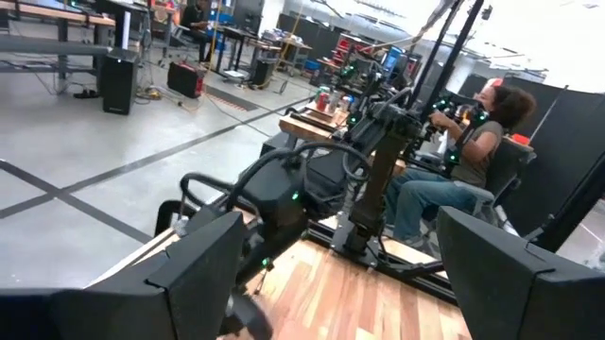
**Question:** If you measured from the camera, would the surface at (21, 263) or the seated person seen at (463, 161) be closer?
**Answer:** the surface at (21, 263)

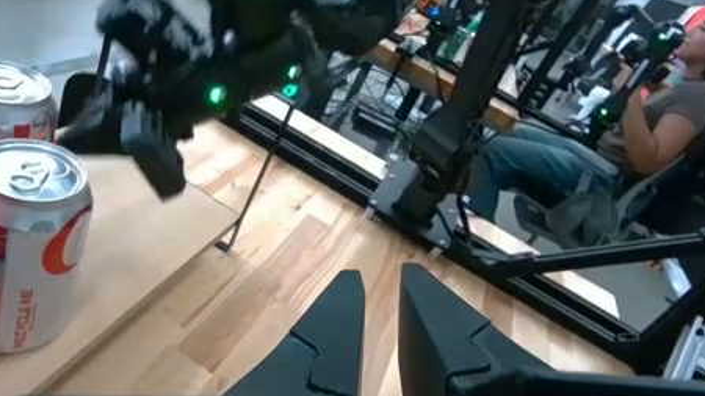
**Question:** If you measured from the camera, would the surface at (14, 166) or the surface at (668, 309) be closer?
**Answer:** the surface at (14, 166)

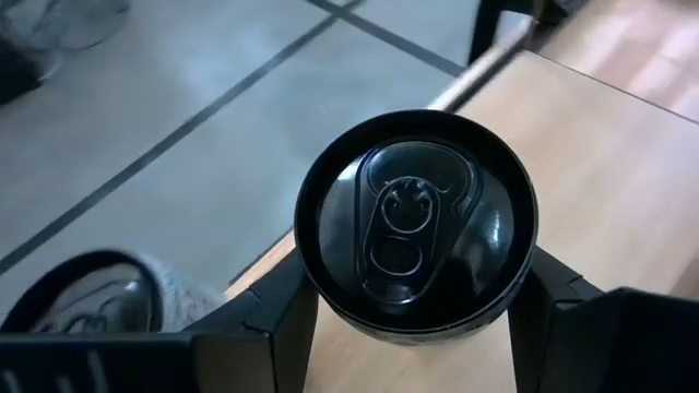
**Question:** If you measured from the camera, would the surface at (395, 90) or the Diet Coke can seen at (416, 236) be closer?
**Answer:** the Diet Coke can seen at (416, 236)

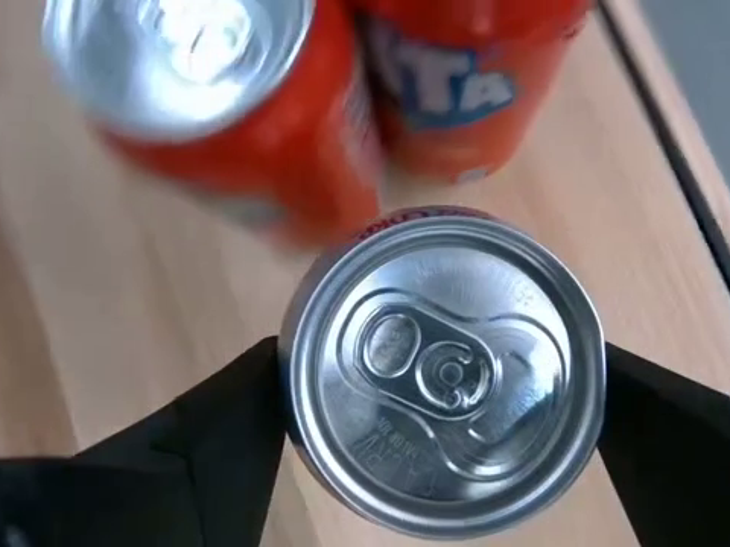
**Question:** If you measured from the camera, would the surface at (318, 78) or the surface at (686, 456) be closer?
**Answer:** the surface at (686, 456)

